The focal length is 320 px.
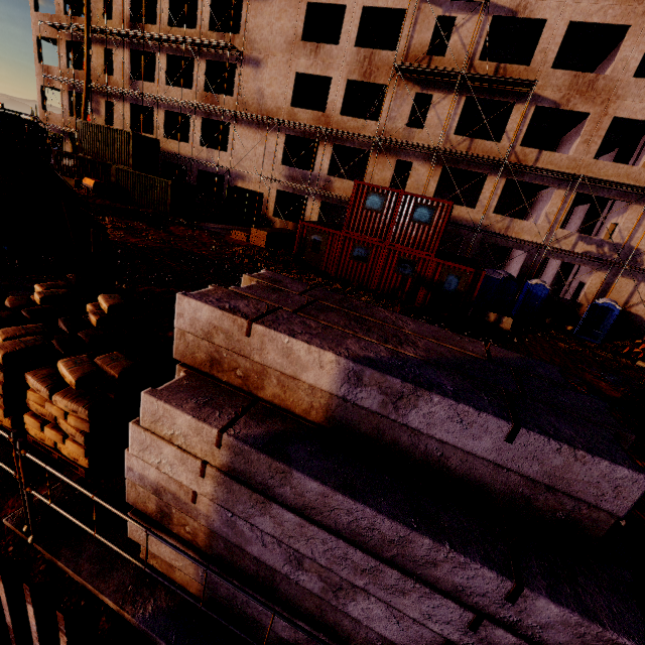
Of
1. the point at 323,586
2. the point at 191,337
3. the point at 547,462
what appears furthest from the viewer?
the point at 191,337

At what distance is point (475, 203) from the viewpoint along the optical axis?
28.3 metres

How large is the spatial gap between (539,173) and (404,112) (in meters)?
9.41

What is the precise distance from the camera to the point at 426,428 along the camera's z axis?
2.64 meters

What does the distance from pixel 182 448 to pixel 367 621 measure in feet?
6.86

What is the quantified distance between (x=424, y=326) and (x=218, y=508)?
9.87ft

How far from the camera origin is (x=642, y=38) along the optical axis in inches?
661

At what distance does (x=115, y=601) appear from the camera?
3.27 m

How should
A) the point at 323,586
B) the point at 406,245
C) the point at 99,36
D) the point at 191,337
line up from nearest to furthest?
the point at 323,586 → the point at 191,337 → the point at 406,245 → the point at 99,36

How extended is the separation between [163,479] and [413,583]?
2.35 meters

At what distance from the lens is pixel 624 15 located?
16.8 meters

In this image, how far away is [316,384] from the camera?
292cm

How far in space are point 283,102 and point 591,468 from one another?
2844 cm

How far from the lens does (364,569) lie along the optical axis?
2.47m

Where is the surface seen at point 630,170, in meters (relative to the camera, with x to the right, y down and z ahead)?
(17.47, -8.61, 18.30)

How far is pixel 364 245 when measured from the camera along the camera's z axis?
1689 centimetres

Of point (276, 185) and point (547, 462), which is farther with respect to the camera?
point (276, 185)

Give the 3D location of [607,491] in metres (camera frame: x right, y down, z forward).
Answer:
(2.01, 1.19, 2.27)

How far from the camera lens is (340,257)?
57.6 feet

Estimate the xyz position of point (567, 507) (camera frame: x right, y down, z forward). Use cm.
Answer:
(184, 139, 242)

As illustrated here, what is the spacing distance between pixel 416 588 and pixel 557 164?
966 inches

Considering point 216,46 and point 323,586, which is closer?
point 323,586

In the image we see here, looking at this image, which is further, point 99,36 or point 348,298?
point 99,36
